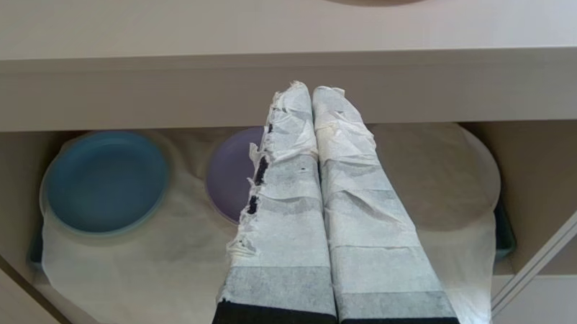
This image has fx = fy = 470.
Could you check which is nearer to the camera, the surface at 5,86 or the white cloth near 157,269? Return JSON.
Answer:
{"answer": "surface at 5,86"}
Estimate depth: the purple plate near 236,172. Measure in cm. Return JSON.
Answer:
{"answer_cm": 77.7}
Need the farther of the surface at 540,305 and the surface at 64,125 from the camera. Return JSON.
Answer:
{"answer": "surface at 540,305"}
Estimate the true distance between the white cloth near 157,269 and the surface at 64,125. Measure in cm. Return JSON.
Answer:
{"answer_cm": 35.3}
From the camera, how far is the blue plate near 106,182 in cm? Return JSON.
Answer:
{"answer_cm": 76.2}
